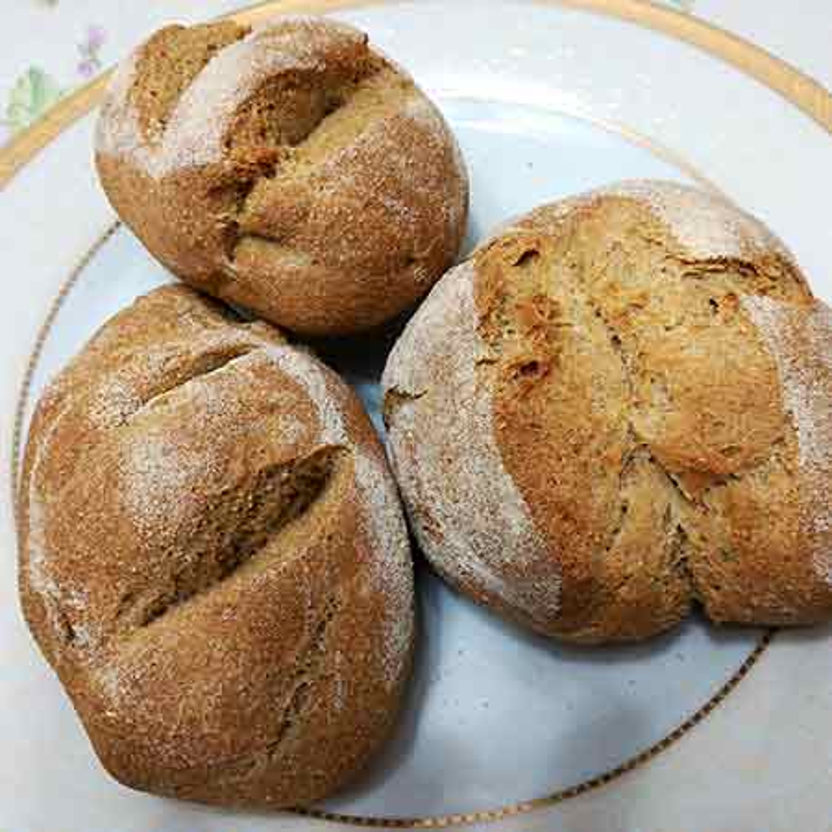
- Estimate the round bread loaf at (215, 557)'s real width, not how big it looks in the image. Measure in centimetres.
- 8.8cm.
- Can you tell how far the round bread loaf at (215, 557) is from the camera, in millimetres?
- 319mm.
